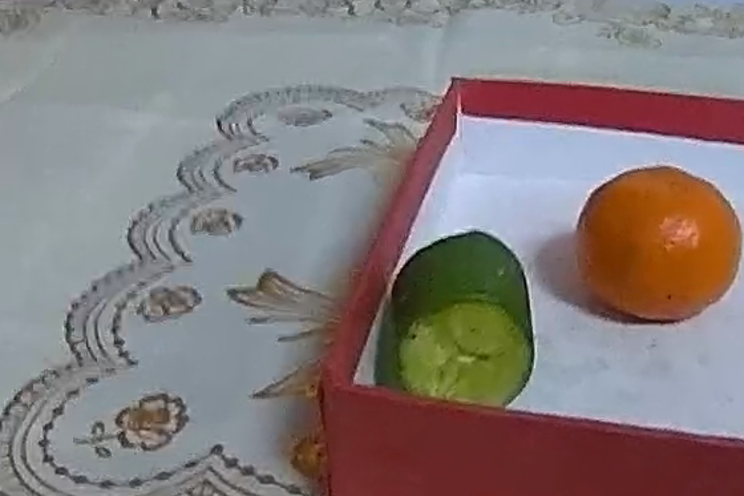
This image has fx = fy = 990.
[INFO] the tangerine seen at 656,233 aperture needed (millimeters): 45
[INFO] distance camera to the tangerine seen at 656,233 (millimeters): 248
